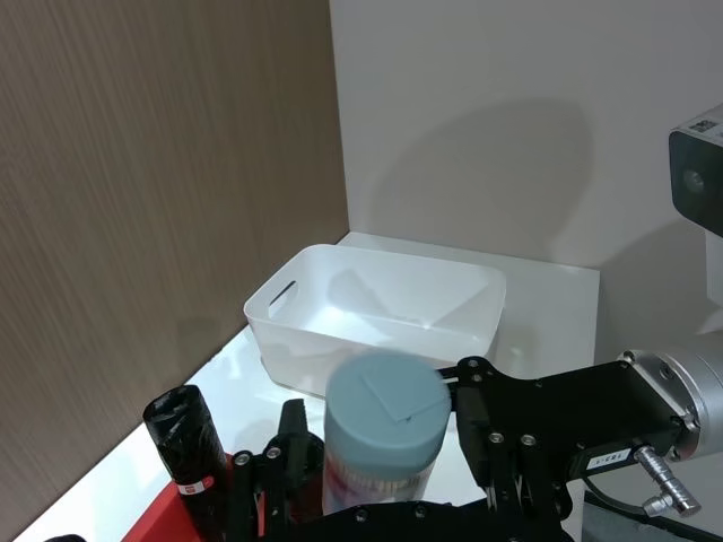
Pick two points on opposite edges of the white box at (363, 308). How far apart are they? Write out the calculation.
True size ≈ 31.7 cm
Edges: (254, 335), (503, 276)
Size in pixels = √((503 − 254)² + (335 − 276)²) = 256 px
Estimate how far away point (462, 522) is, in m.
0.136
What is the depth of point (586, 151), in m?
0.684
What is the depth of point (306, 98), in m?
0.740
